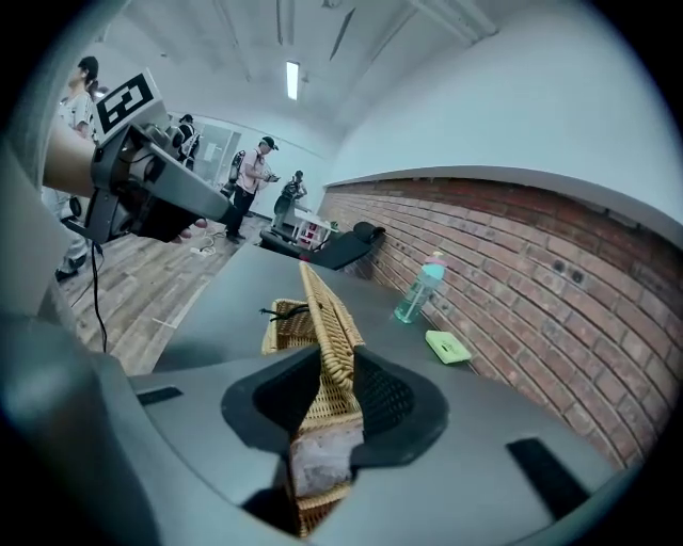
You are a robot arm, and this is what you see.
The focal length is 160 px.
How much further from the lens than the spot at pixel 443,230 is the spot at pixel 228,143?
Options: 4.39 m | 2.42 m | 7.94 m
2.42 m
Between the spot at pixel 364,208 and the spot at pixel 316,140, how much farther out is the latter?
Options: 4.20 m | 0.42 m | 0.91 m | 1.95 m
1.95 m
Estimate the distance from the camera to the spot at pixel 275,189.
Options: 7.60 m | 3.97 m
3.97 m
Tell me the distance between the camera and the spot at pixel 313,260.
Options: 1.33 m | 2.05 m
1.33 m
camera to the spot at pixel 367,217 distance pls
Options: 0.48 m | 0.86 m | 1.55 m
1.55 m
